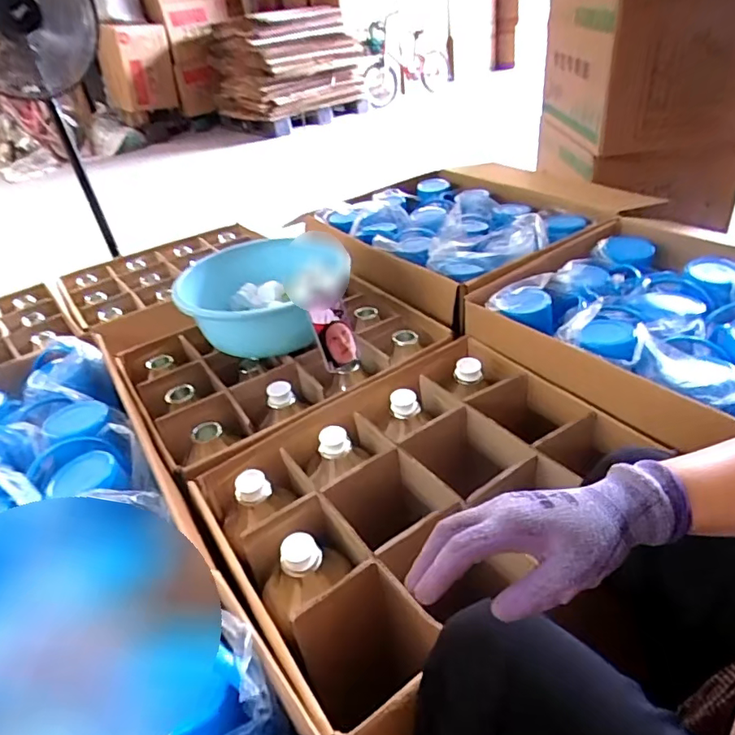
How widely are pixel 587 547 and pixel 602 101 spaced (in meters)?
1.57

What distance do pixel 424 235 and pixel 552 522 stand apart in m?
1.03

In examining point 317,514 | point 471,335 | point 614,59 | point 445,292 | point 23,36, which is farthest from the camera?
point 23,36

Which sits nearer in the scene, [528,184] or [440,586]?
[440,586]

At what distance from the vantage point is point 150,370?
112.1 centimetres

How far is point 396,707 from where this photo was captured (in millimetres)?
527

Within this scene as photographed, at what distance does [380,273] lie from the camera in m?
1.28

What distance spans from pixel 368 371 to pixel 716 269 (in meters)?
0.71

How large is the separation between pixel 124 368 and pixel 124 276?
2.148 ft

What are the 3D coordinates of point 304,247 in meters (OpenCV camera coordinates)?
(-0.148, -0.282, 1.236)

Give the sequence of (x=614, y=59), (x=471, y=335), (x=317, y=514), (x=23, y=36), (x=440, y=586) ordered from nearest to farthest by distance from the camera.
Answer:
(x=440, y=586)
(x=317, y=514)
(x=471, y=335)
(x=614, y=59)
(x=23, y=36)

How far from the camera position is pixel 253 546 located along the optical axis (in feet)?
2.42

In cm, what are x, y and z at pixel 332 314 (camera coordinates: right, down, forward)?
(-6.6, -10.2, 101.1)

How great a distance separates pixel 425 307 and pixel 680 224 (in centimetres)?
86.5

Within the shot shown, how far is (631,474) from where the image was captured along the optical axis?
0.39m

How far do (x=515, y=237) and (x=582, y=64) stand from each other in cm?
78.1

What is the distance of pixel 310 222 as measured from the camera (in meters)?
1.65

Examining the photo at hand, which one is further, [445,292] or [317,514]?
[445,292]

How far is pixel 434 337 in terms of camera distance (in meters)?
1.13

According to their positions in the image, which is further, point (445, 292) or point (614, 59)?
point (614, 59)

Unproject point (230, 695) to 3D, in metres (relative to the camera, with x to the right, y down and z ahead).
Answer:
(-0.128, 0.308, 0.494)

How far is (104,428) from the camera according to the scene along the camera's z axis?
0.86 meters

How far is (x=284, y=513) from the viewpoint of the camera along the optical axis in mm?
755
